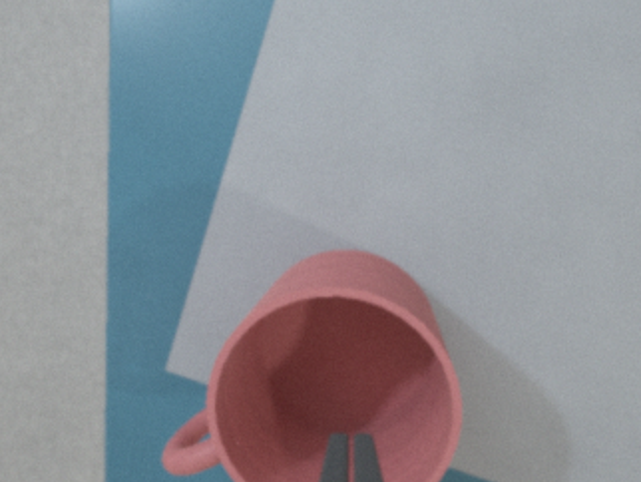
Please estimate how far the spot at pixel (556, 230) lies from the mug at (329, 387). Round it.
=> roughly 13cm
Please estimate how far the spot at pixel (393, 210) lies from the spot at pixel (636, 66). Round it.
=> roughly 12cm
Please estimate how far the spot at pixel (335, 84) lies from the spot at pixel (403, 152). Round it.
=> roughly 4cm
Please estimate how far the spot at pixel (194, 134) lies from the spot at pixel (446, 319). Round it.
=> roughly 15cm
Estimate the distance from the camera to the spot at pixel (335, 84). Round it.
=> roughly 26cm
is the camera less than 40cm away from the mug at (329, 387)
Write 1 for yes and 0 for no.
=> 1
Can you tell how far the spot at pixel (556, 230) is from the camera? Round it.
=> roughly 26cm
